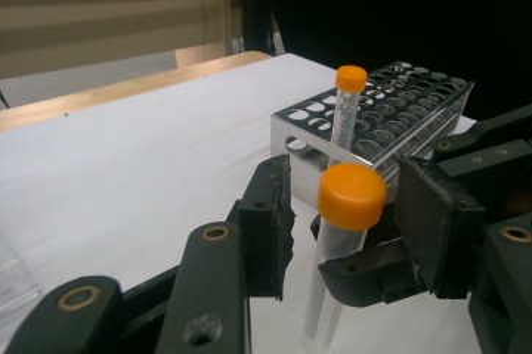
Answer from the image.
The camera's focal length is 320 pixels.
<question>Which side of the image is free of the orange cap at pixel (352, 188), right or left?</question>
<answer>Left.</answer>
<question>After a quarter turn to the left, which edge would the perforated metal rack at pixel (413, 99) be closer to, the top or bottom?</question>
<answer>Top.</answer>
